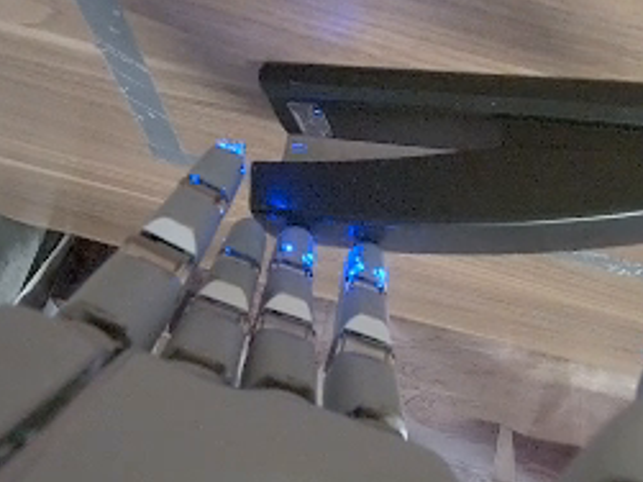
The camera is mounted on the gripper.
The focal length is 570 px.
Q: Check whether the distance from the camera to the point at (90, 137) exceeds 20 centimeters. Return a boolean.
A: true
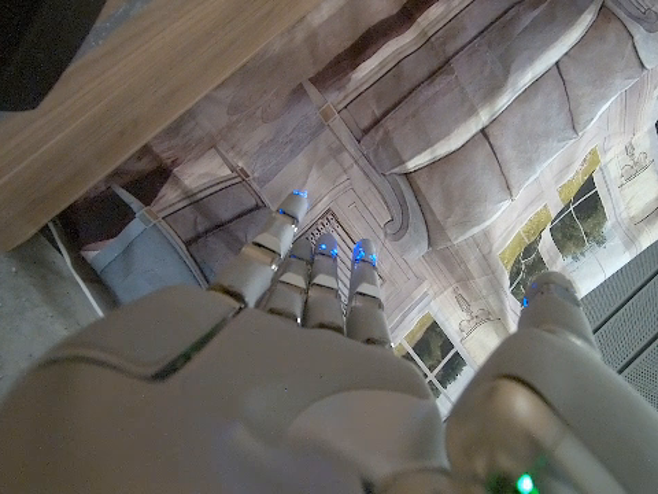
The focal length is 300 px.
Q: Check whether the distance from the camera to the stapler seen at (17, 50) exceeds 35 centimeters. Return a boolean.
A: false
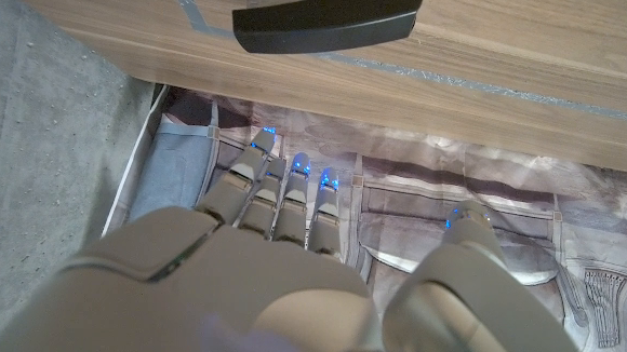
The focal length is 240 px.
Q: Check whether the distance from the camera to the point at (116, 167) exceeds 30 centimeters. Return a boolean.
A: true
